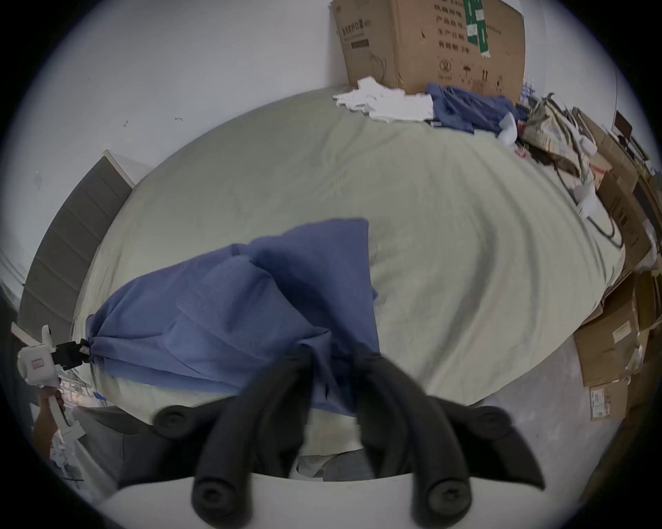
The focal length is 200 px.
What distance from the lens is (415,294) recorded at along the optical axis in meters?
0.164

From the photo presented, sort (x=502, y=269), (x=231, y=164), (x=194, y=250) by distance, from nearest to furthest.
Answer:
1. (x=502, y=269)
2. (x=194, y=250)
3. (x=231, y=164)

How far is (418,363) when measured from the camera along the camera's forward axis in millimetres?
136

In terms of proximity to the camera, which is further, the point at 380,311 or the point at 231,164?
the point at 231,164

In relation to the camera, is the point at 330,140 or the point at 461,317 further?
the point at 330,140

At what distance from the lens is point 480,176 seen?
223 millimetres

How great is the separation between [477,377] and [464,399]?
0.82 inches

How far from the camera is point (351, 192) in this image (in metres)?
0.242

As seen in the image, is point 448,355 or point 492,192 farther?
point 492,192

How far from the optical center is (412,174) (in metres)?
0.242

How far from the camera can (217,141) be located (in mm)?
540

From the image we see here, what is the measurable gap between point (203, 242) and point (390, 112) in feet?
1.491

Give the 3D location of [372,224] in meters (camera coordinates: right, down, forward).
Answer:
(0.046, -0.045, 0.211)

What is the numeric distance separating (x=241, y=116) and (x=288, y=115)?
445 millimetres

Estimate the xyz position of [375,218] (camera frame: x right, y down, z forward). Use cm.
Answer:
(5.1, -5.3, 21.4)

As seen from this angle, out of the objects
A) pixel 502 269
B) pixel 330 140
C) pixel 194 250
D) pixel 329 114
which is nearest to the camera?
pixel 502 269

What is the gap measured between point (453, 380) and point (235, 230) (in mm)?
302

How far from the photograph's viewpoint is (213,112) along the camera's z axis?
70.8 cm

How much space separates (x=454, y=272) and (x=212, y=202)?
385mm

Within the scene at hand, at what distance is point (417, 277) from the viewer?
171mm

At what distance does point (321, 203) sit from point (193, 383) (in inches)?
10.28

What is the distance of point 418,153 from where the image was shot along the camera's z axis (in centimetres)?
26.8

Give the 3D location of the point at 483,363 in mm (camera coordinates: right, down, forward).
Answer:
(130, 84, 120)
